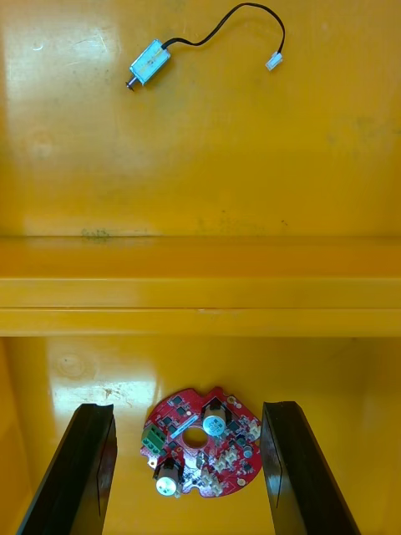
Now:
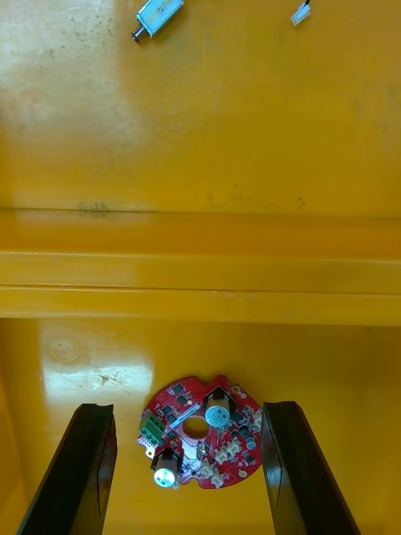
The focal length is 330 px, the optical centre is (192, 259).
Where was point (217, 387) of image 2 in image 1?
[214, 398]
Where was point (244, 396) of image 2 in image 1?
[239, 406]
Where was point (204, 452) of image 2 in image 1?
[203, 461]
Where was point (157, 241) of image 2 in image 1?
[151, 265]
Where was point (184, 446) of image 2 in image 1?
[184, 456]
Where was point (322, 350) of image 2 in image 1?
[311, 361]
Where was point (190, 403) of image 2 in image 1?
[188, 413]
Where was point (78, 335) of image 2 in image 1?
[83, 351]
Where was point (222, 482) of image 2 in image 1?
[222, 491]
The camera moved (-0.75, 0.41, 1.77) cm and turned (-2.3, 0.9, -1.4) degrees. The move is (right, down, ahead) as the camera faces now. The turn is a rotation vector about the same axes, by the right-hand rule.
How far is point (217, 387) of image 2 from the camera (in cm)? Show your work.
Match in image 1: (214, 398)
Lens distortion: small
Without the rotation = (214, 398) rotated by (2.3, -0.9, 1.4) degrees = (205, 383)
Parallax in x = 205 - 217 = -12 px
Pixels from centre = 205 - 192 = 13 px
Depth = (focal length * move right - pixels from centre * move ahead) / parallax = (330 * (-0.75) - 13 * 1.77) / (-12) = (-247.5 - 23.01) / (-12) = -270.51 / (-12) = 22.5 cm
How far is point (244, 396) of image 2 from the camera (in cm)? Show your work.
Match in image 1: (239, 406)
Lens distortion: small
Without the rotation = (239, 406) rotated by (2.3, -0.9, 1.4) degrees = (230, 391)
Parallax in x = 230 - 244 = -14 px
Pixels from centre = 230 - 192 = 38 px
Depth = (focal length * move right - pixels from centre * move ahead) / parallax = (330 * (-0.75) - 38 * 1.77) / (-14) = (-247.5 - 67.26) / (-14) = -314.76 / (-14) = 22.5 cm
